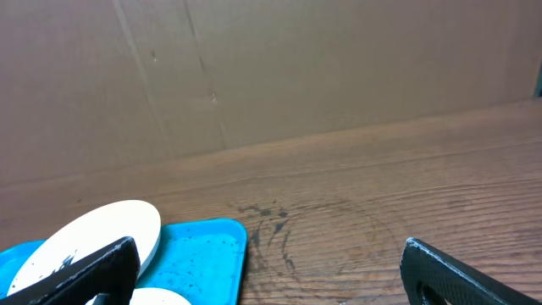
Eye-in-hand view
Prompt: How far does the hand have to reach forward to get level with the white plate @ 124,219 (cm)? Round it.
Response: 27 cm

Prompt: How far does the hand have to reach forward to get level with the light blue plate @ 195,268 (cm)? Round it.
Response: 17 cm

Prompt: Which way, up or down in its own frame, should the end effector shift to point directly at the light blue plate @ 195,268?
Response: Down

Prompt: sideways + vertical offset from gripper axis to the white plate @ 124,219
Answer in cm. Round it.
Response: 22 cm to the left; 20 cm down

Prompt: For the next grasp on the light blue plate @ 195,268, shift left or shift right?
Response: Left

